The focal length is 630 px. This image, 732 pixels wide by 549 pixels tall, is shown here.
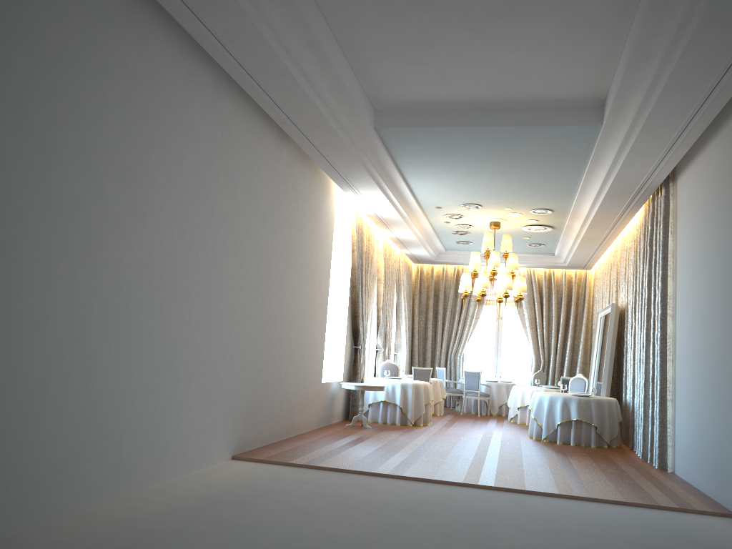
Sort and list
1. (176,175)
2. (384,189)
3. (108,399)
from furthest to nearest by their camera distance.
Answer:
(384,189) → (176,175) → (108,399)

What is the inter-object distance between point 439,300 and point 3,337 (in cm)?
1500

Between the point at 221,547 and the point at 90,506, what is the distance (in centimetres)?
142

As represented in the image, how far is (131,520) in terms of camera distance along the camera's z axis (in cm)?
470

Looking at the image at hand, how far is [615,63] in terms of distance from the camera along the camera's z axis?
6762 millimetres

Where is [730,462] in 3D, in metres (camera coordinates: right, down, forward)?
(3.71, 1.92, 6.45)

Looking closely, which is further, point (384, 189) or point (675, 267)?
point (384, 189)

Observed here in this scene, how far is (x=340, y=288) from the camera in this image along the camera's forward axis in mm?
12487

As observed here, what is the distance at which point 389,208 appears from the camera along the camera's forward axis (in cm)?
1193

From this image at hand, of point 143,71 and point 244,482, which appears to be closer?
point 143,71

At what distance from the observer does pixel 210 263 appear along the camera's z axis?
6767 millimetres

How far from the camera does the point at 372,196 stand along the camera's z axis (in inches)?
440

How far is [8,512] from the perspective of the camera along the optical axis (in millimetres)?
4167

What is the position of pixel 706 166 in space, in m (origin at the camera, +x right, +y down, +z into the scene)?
(4.15, -1.32, 7.73)

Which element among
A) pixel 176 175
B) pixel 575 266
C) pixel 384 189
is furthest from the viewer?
pixel 575 266

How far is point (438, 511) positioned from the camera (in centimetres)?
565

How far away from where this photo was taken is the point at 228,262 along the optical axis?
23.6ft

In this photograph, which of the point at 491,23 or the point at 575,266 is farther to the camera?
the point at 575,266

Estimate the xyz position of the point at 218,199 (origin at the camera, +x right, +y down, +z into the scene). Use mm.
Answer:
(-1603, -811, 6882)

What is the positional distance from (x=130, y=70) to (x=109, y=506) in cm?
354

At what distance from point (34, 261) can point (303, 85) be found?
3.48m

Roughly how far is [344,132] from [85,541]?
18.4 feet

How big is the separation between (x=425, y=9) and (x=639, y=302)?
713 cm
